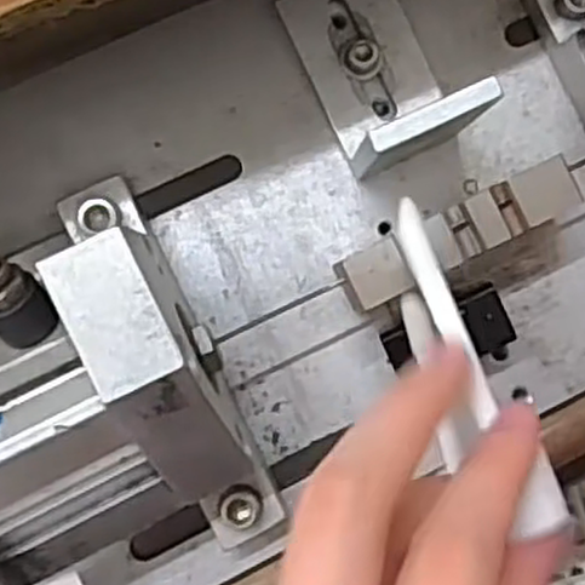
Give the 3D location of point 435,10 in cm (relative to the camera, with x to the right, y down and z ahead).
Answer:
(4.5, -8.9, 28.1)

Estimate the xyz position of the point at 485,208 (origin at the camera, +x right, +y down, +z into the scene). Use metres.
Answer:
(0.053, -0.023, 0.249)

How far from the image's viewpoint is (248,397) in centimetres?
28.2

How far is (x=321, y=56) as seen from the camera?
0.275 metres

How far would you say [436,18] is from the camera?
0.281m

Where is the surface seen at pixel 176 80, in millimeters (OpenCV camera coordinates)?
(-35, -65, 280)

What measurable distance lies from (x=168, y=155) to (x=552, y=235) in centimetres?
12.1

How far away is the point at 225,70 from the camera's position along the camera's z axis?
28.0cm

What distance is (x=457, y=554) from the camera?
174 mm

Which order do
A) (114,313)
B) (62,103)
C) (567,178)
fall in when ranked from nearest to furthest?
(114,313)
(567,178)
(62,103)

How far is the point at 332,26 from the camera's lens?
275mm

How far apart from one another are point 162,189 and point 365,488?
13.8cm

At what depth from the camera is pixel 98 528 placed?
0.246 m

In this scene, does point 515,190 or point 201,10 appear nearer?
point 515,190

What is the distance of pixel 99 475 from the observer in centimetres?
23.6

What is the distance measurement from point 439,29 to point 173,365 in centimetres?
14.0

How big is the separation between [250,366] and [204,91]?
3.33 inches

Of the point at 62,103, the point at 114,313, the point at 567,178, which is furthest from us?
the point at 62,103

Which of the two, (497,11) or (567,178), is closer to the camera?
(567,178)

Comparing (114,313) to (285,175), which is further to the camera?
(285,175)

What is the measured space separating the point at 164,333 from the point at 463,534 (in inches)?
3.18

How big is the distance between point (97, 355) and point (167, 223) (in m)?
0.076

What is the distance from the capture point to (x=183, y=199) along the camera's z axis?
28.1 centimetres
